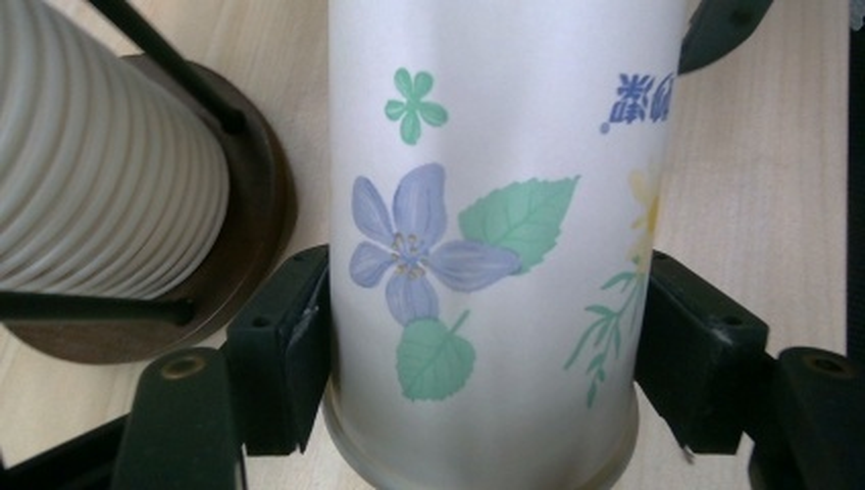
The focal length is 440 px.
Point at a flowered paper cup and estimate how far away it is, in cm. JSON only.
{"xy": [490, 235], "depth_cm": 5.3}
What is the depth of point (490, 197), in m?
0.05
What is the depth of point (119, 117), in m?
0.10
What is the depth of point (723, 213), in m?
0.14
